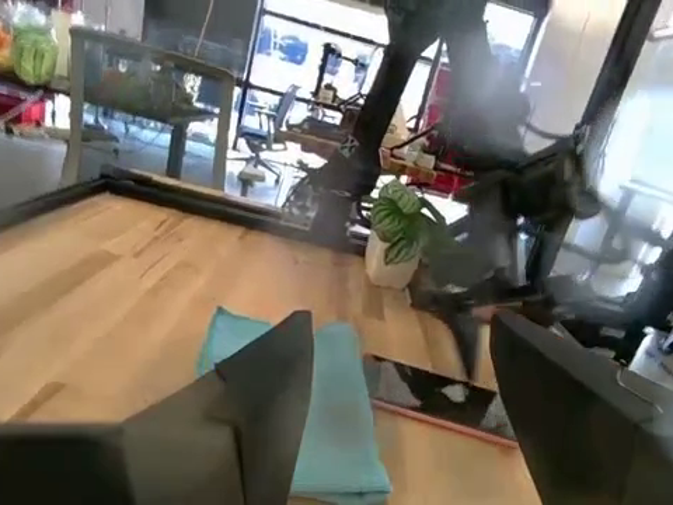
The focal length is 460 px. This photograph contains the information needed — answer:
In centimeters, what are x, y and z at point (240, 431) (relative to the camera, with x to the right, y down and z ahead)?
(-1.3, 2.4, 6.1)

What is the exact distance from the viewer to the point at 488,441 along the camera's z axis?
0.36 metres

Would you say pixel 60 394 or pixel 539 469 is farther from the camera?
pixel 60 394

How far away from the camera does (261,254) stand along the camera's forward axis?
0.61 meters

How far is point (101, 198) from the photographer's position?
0.68 meters

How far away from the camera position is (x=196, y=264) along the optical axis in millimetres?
541

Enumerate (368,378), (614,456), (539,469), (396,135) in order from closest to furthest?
(614,456), (539,469), (368,378), (396,135)

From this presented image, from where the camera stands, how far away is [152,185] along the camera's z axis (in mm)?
753

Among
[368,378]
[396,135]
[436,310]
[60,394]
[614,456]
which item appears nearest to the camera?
[614,456]

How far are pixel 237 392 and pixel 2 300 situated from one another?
1.398 ft

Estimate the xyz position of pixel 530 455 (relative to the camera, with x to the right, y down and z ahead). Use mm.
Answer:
(38, 39, 85)

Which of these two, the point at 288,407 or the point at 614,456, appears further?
the point at 288,407

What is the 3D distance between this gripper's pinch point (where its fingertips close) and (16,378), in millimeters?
325

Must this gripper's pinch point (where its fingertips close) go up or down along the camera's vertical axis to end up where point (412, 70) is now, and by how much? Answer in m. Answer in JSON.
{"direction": "up", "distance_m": 0.274}

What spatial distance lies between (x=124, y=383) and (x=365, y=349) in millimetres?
213

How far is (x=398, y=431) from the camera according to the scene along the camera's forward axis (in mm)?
351

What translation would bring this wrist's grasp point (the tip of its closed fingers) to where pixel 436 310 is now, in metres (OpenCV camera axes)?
(0.110, 0.053, 0.460)

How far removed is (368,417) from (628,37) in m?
0.68

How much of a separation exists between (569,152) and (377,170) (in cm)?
34.7

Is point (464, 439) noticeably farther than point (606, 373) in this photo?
Yes

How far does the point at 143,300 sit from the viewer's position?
1.462ft

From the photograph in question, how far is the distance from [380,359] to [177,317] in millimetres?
196

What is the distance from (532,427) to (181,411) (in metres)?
0.06

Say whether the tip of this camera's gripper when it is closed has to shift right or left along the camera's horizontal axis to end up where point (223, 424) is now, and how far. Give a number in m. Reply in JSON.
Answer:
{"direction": "left", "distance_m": 0.032}

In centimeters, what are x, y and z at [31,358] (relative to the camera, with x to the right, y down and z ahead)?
(-22.2, 7.7, 34.2)

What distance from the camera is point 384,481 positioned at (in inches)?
11.81

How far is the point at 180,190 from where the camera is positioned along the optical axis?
0.75m
